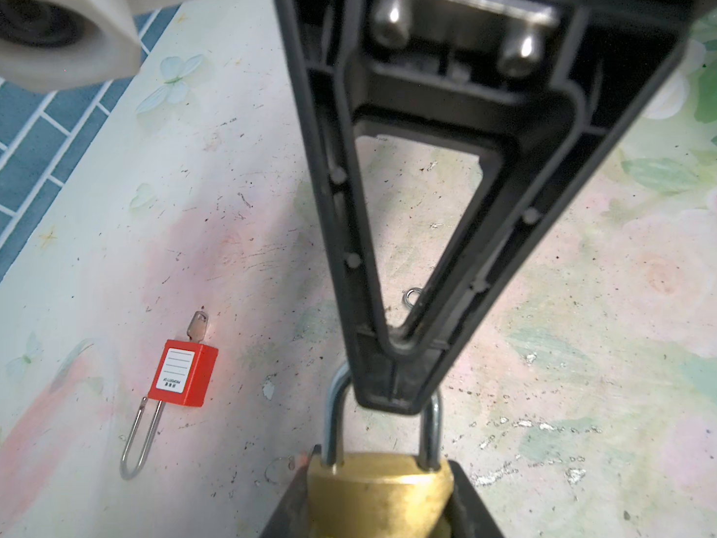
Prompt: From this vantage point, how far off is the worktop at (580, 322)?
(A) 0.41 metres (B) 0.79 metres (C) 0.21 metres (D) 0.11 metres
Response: (C)

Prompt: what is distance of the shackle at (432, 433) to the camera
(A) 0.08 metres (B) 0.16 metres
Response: (A)

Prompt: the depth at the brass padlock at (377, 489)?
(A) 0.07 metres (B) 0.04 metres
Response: (A)

